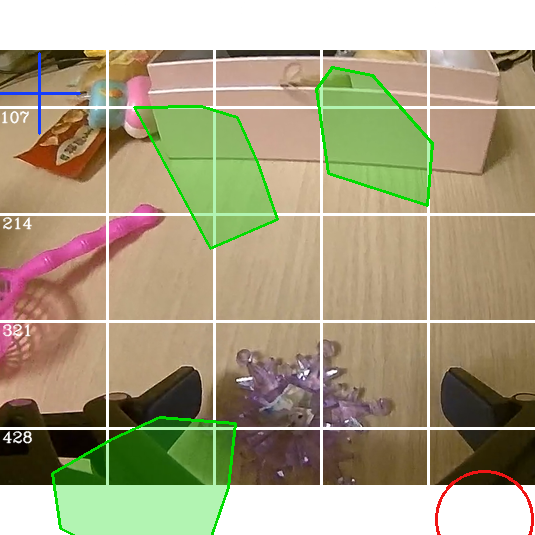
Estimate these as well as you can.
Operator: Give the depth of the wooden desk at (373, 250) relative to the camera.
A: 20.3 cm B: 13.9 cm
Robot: A
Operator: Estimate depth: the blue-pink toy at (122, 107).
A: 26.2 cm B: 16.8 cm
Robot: A
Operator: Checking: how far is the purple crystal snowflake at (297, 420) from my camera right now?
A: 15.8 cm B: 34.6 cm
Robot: A
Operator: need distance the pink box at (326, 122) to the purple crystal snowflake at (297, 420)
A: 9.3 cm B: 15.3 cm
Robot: B
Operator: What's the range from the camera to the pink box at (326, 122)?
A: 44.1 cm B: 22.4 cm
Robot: B
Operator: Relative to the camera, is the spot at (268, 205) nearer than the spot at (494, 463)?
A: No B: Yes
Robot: A
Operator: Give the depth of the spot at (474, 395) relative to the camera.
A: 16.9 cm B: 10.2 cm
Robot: B
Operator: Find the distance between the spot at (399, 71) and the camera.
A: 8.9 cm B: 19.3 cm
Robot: B
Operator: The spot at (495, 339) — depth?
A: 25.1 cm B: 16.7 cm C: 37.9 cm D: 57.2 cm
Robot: B
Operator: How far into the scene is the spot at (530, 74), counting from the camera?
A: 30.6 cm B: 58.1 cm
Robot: A
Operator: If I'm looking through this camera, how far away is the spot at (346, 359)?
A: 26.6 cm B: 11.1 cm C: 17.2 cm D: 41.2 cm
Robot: C
